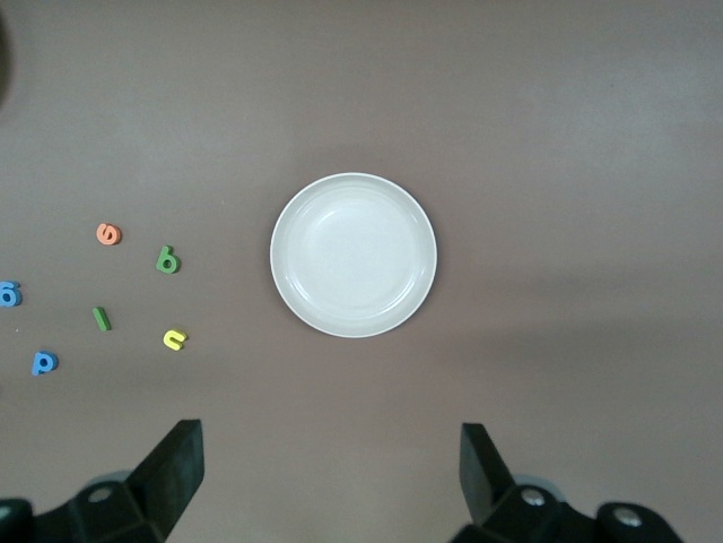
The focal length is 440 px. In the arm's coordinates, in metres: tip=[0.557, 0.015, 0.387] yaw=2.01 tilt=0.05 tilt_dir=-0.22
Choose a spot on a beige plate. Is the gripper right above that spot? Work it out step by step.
Beige plate: at (354, 256)
Where the gripper would land: (361, 273)
Offset right in the picture ≈ -0.009 m
Offset up in the picture ≈ 0.022 m
Picture right, in the arm's axes = (cos(yaw), sin(yaw)) = (cos(2.01), sin(2.01)) = (-0.425, 0.905)
Picture up, in the arm's axes = (-sin(yaw), cos(yaw)) = (-0.905, -0.425)
Move = offset right * picture right + offset up * picture up = -0.009 * (-0.425, 0.905) + 0.022 * (-0.905, -0.425) = (-0.016, -0.017) m
New position = tip + move = (0.557, 0.015) + (-0.016, -0.017) = (0.541, -0.002) m
Length of the move = sqrt((-0.016)^2 + (-0.017)^2) = 0.023 m
Lined up (within 0.02 m)? 0.023 >= 0.02, so no
